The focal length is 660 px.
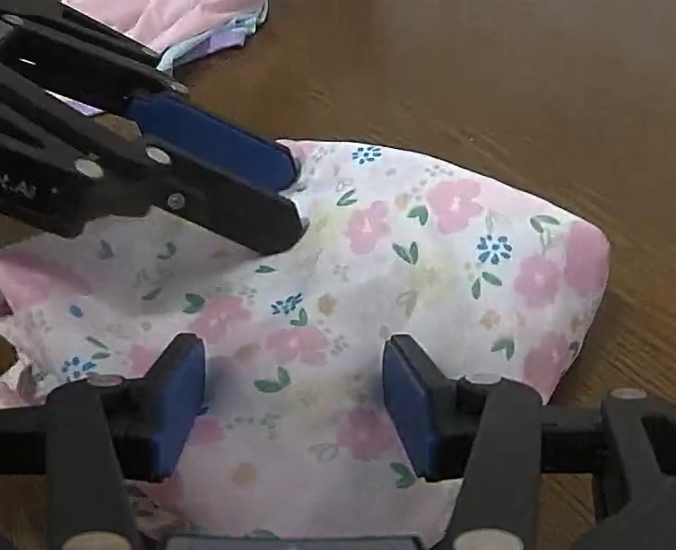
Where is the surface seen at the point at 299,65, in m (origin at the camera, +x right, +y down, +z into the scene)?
(-0.023, -0.124, 0.386)

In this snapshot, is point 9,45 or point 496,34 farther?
point 496,34

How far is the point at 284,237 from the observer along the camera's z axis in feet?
0.622

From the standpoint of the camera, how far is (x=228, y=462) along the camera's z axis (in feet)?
0.441

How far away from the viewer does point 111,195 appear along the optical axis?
0.157 meters

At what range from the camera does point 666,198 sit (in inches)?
10.37

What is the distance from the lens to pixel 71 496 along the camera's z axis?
0.067 m

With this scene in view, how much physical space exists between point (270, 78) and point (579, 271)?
24.7cm

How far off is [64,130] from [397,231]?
0.091 m

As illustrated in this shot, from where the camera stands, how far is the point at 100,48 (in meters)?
0.210

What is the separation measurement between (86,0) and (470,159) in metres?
0.301

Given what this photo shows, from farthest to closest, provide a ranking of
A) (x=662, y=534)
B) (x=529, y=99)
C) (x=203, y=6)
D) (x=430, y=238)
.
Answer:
(x=203, y=6) → (x=529, y=99) → (x=430, y=238) → (x=662, y=534)

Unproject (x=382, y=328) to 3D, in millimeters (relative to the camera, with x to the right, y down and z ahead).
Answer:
(10, 13, 159)

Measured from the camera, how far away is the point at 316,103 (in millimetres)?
343

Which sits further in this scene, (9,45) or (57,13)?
(57,13)

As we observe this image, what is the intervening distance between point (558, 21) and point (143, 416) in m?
0.426

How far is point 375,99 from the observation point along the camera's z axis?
34.5cm

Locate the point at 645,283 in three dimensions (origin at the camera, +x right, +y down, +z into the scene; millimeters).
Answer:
(110, 6, 225)

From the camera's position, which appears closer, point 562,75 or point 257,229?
point 257,229

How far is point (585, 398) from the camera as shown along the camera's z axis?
189 millimetres

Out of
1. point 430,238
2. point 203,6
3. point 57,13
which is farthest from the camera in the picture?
point 203,6

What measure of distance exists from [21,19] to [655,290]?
240 mm

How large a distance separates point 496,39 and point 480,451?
1.233ft
